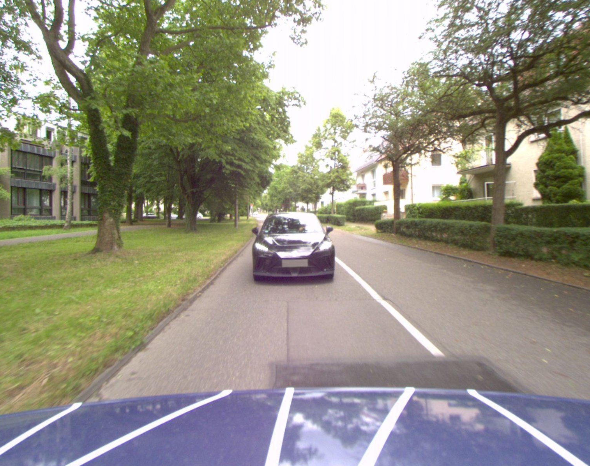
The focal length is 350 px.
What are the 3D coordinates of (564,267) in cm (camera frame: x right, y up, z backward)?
(628, -79, -839)

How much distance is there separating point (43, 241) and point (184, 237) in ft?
22.8

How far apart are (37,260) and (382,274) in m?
11.1

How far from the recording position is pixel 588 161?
14862 mm

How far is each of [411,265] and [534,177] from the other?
11928mm

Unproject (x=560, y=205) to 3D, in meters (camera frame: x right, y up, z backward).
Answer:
(11.32, 1.20, -15.22)

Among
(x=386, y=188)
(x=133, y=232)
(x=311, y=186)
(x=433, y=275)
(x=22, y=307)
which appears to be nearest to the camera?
(x=22, y=307)

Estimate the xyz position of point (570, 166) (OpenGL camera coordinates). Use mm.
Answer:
(11477, 2781, -14758)

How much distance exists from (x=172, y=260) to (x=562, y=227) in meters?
13.5

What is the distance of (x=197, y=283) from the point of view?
8206 millimetres

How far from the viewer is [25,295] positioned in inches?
273

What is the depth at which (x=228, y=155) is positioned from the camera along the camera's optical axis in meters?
19.1

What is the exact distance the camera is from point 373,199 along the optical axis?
3960 centimetres

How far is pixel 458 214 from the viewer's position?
756 inches

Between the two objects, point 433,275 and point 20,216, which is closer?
point 433,275

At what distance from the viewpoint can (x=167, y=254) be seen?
12.9 meters

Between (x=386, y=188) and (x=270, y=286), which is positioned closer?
(x=270, y=286)

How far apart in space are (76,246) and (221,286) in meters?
11.4

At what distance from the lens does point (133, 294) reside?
273 inches

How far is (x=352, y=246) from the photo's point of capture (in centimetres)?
1613

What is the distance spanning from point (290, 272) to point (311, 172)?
129 ft

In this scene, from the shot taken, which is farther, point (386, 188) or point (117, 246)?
point (386, 188)

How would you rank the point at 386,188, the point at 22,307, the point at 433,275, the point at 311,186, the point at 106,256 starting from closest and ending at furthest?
the point at 22,307, the point at 433,275, the point at 106,256, the point at 386,188, the point at 311,186
